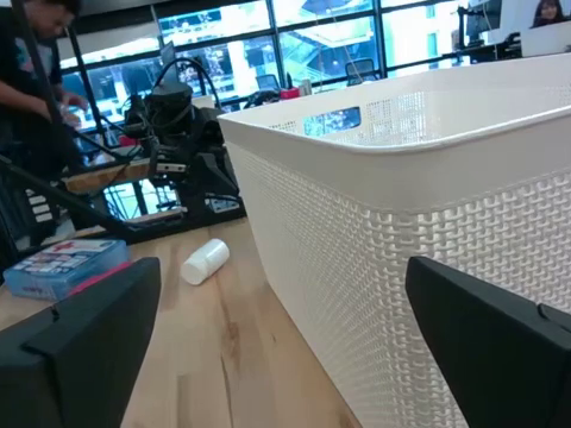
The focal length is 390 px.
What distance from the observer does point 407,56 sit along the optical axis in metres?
4.321

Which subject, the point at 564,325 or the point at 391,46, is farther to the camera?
the point at 391,46

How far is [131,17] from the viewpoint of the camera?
398.7 cm

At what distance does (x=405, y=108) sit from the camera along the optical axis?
52.2cm

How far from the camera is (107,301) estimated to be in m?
0.074

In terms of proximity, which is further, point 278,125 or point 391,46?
point 391,46

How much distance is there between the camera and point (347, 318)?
0.230m

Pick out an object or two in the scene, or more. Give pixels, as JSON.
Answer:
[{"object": "person", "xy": [27, 71]}]

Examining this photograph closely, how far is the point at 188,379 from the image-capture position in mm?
353

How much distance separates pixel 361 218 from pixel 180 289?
0.412 meters

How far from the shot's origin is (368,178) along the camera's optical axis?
150mm

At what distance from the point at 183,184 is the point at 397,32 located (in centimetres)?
436.5

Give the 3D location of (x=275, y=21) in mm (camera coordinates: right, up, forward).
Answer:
(-115, 2064, 4149)

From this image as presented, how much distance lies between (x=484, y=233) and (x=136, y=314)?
5.14 inches

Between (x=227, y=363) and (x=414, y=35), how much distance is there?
4639mm

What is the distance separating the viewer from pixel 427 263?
0.103 metres

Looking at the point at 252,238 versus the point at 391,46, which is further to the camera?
the point at 391,46

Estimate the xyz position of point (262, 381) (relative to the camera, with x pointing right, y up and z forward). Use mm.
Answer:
(-21, -147, 338)
